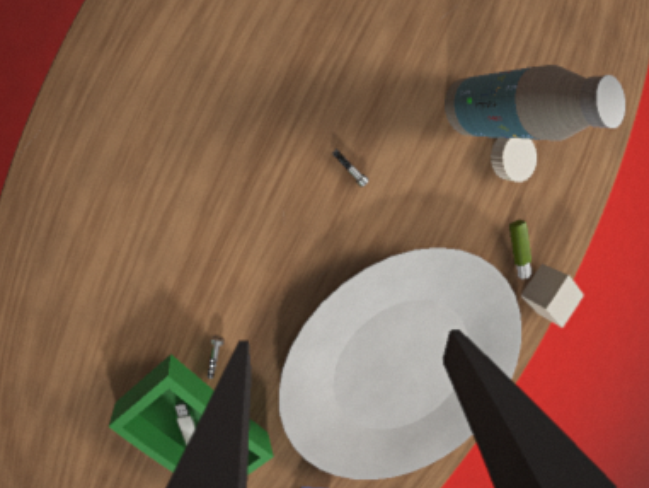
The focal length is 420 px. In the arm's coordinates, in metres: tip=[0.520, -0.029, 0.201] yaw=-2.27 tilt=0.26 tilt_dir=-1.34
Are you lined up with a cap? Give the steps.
Cap: pixel (513, 159)
Spot straight below the gripper: (269, 229)
Error right in the picture ≈ 0.208 m
Error up in the picture ≈ 0.054 m
Picture right, in the arm's axes = (cos(yaw), sin(yaw)) = (cos(-2.27), sin(-2.27)) = (-0.644, -0.765)
Picture up, in the arm's axes = (-sin(yaw), cos(yaw)) = (0.765, -0.644)
Move = error right · picture right + error up · picture up = 0.208 · (-0.644, -0.765) + 0.054 · (0.765, -0.644) = (-0.093, -0.194) m
New position = tip + move = (0.520, -0.029) + (-0.093, -0.194) = (0.427, -0.223) m
Length of the move = √((-0.093)² + (-0.194)²) = 0.215 m
Lined up (within 0.02 m)? 0.215 ≥ 0.02, so no
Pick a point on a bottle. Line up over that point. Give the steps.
Bottle: pixel (534, 103)
Spot straight below the gripper: (269, 229)
Error right in the picture ≈ 0.147 m
Error up in the picture ≈ 0.094 m
Picture right, in the arm's axes = (cos(yaw), sin(yaw)) = (cos(-2.27), sin(-2.27)) = (-0.644, -0.765)
Picture up, in the arm's axes = (-sin(yaw), cos(yaw)) = (0.765, -0.644)
Move = error right · picture right + error up · picture up = 0.147 · (-0.644, -0.765) + 0.094 · (0.765, -0.644) = (-0.023, -0.173) m
New position = tip + move = (0.520, -0.029) + (-0.023, -0.173) = (0.497, -0.202) m
Length of the move = √((-0.023)² + (-0.173)²) = 0.175 m
Lined up before moving (within 0.02 m)? 0.175 ≥ 0.02, so no
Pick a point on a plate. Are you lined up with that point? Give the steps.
Plate: pixel (389, 362)
Spot straight below the gripper: (269, 229)
Error right in the picture ≈ 0.104 m
Error up in the picture ≈ -0.127 m
Picture right, in the arm's axes = (cos(yaw), sin(yaw)) = (cos(-2.27), sin(-2.27)) = (-0.644, -0.765)
Picture up, in the arm's axes = (-sin(yaw), cos(yaw)) = (0.765, -0.644)
Move = error right · picture right + error up · picture up = 0.104 · (-0.644, -0.765) + (-0.127) · (0.765, -0.644) = (-0.164, 0.002) m
New position = tip + move = (0.520, -0.029) + (-0.164, 0.002) = (0.356, -0.027) m
Length of the move = √((-0.164)² + 0.002²) = 0.164 m
Lined up (within 0.02 m)? 0.164 ≥ 0.02, so no
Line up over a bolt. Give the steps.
Bolt: pixel (351, 169)
Spot straight below the gripper: (269, 229)
Error right in the picture ≈ 0.061 m
Error up in the picture ≈ 0.044 m
Picture right, in the arm's axes = (cos(yaw), sin(yaw)) = (cos(-2.27), sin(-2.27)) = (-0.644, -0.765)
Picture up, in the arm's axes = (-sin(yaw), cos(yaw)) = (0.765, -0.644)
Move = error right · picture right + error up · picture up = 0.061 · (-0.644, -0.765) + 0.044 · (0.765, -0.644) = (-0.006, -0.075) m
New position = tip + move = (0.520, -0.029) + (-0.006, -0.075) = (0.514, -0.104) m
Length of the move = √((-0.006)² + (-0.075)²) = 0.075 m
Lined up before moving (within 0.02 m)? 0.075 ≥ 0.02, so no
